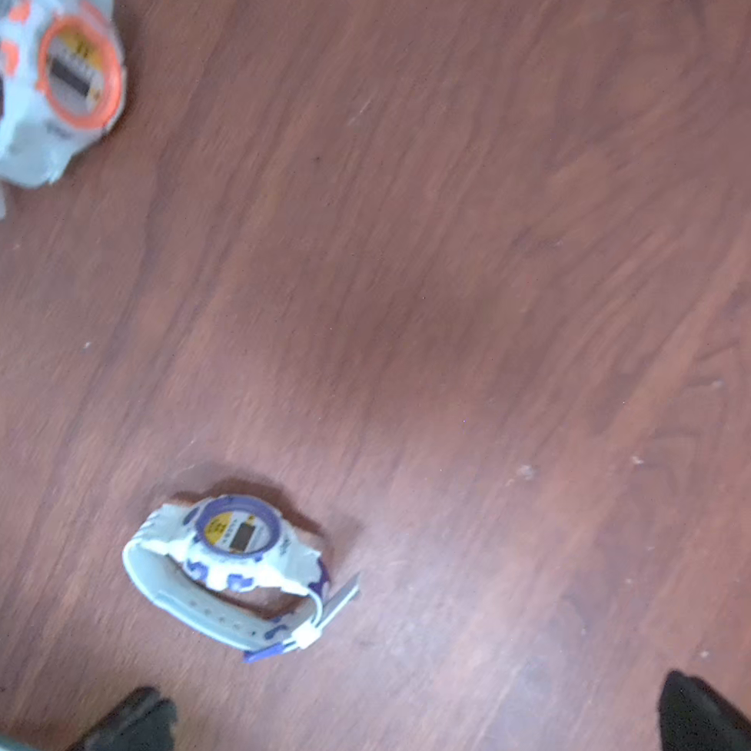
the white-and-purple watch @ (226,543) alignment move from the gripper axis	left: 2.4 inches / down: 0.8 inches
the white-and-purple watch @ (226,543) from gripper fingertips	3.6 inches
